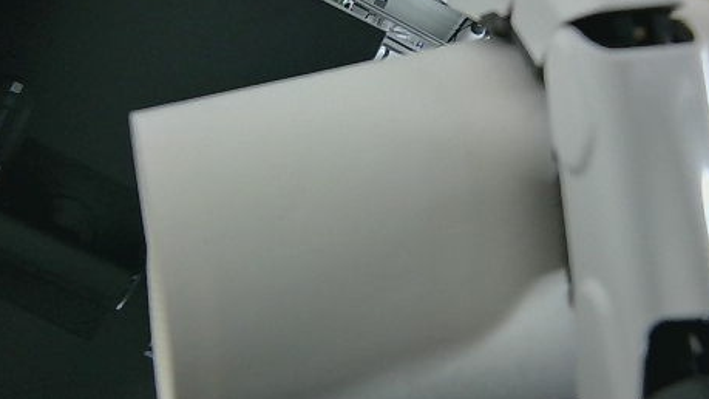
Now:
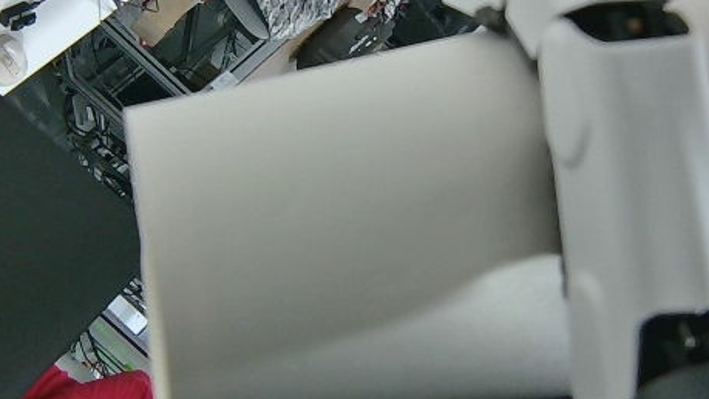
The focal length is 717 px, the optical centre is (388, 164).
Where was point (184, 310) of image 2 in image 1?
moved
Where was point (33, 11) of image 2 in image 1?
out of view
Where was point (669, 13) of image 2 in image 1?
on the gripper
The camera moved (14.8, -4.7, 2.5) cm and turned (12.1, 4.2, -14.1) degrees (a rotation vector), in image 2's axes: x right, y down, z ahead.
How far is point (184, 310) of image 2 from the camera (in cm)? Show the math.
Same point in image 1: it moved, so can't triangulate
Estimated depth ≈ 11.1 cm
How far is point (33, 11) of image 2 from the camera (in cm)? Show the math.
Same point in image 1: out of view, so can't triangulate
Estimated depth ≈ 97.2 cm
